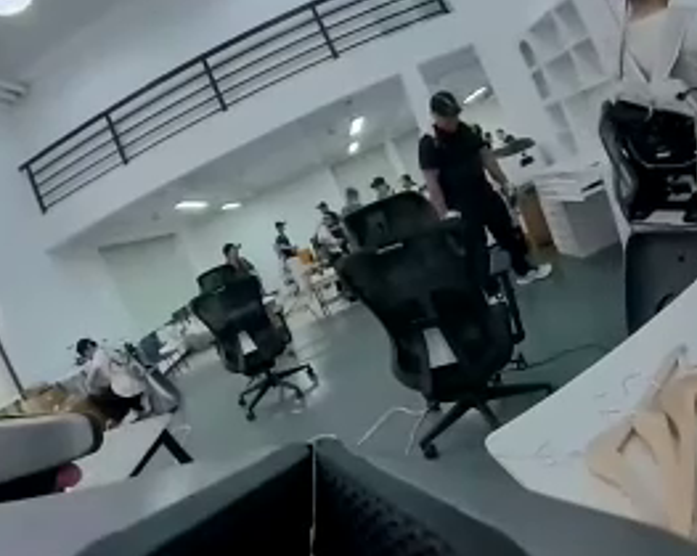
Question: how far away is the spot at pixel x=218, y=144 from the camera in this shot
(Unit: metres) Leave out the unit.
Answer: 4.476

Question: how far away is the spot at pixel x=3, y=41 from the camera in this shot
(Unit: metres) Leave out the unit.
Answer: 3.505

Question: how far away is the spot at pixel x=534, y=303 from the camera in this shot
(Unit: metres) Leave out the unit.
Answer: 2.728

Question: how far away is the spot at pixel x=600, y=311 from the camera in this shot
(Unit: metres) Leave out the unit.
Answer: 2.223

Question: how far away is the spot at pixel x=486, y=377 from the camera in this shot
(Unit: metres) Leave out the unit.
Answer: 1.482

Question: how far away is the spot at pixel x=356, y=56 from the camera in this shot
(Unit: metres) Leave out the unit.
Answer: 4.330

